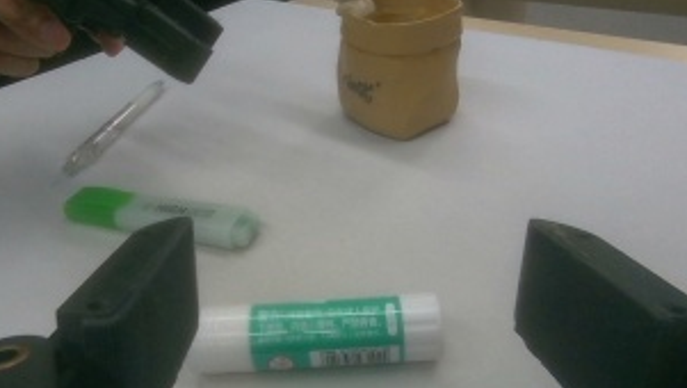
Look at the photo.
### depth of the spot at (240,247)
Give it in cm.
25.9 centimetres

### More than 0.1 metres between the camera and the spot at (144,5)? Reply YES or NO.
YES

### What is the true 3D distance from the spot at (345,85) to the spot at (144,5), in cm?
14.0 centimetres

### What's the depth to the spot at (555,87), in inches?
15.1 inches

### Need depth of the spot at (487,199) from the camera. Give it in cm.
27.8 centimetres

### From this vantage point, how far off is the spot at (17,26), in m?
0.260 metres

